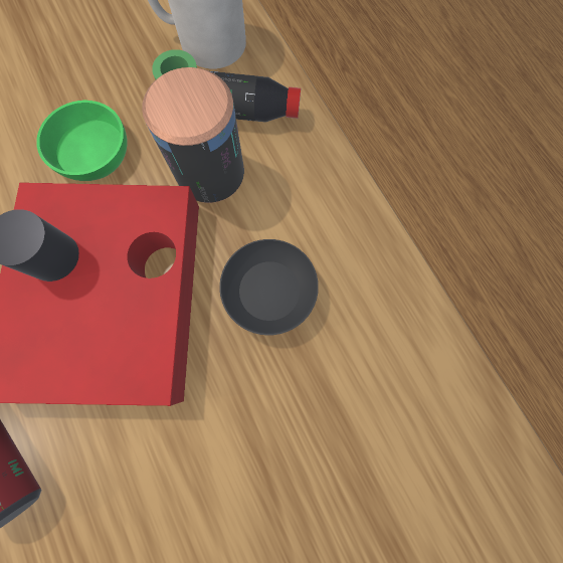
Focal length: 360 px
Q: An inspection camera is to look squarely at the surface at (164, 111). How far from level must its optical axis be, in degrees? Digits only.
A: 90
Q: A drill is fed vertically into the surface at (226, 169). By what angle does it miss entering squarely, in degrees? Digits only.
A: 90
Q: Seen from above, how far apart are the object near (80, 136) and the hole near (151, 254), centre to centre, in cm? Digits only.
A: 16.5
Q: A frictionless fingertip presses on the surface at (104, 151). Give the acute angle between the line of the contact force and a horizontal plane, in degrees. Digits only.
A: 90
